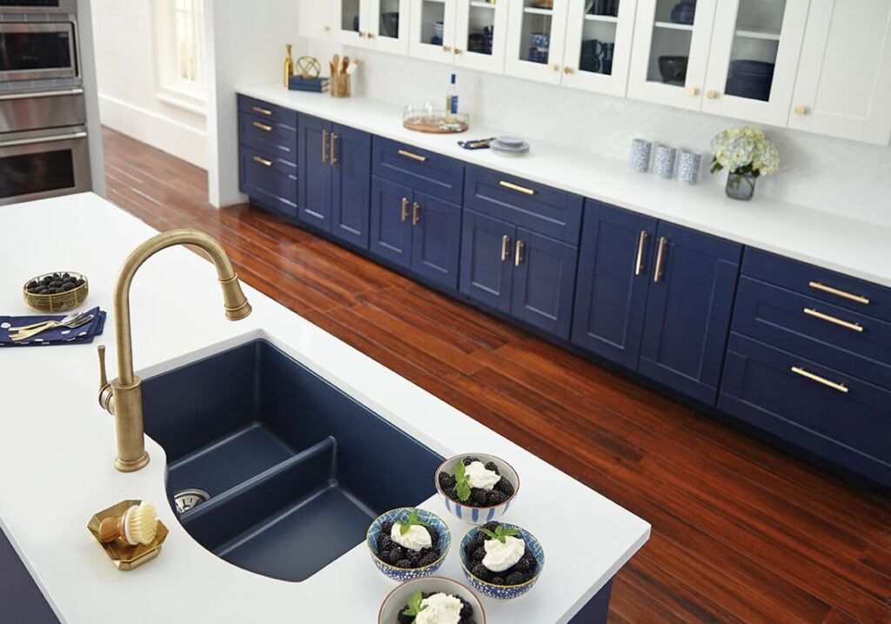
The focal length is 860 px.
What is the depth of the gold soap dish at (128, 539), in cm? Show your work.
Opposite edges: (112, 505), (148, 562)
Real size ≈ 12.1 cm
Apparent size = sqrt((148 - 112)^2 + (562 - 505)^2) = 67 px
Distance from the camera = focal length * real size / apparent size = 860 * 12.1 / 67 = 155.3 cm
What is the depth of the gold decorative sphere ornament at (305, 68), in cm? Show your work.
Opposite edges: (293, 67), (321, 67)
Real size ≈ 19.5 cm
Apparent size = 321 - 293 = 28 px
Distance from the camera = focal length * real size / apparent size = 860 * 19.5 / 28 = 598.9 cm
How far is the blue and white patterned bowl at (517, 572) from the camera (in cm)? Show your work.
Opposite edges: (460, 557), (544, 557)
Real size ≈ 14.2 cm
Apparent size = 544 - 460 = 84 px
Distance from the camera = focal length * real size / apparent size = 860 * 14.2 / 84 = 145.4 cm
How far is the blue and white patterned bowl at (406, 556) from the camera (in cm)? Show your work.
Opposite edges: (366, 542), (450, 542)
Real size ≈ 15.2 cm
Apparent size = 450 - 366 = 84 px
Distance from the camera = focal length * real size / apparent size = 860 * 15.2 / 84 = 155.6 cm
